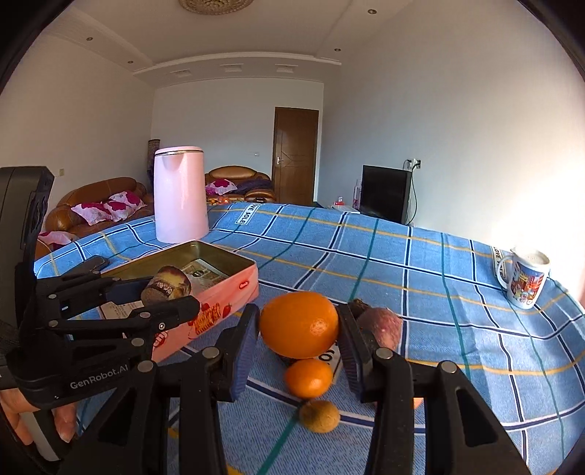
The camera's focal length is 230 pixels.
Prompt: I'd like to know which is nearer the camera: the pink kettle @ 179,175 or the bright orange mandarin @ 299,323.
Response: bright orange mandarin

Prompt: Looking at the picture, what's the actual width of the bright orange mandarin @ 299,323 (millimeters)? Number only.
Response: 37

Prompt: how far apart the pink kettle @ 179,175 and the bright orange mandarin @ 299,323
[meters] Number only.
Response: 0.45

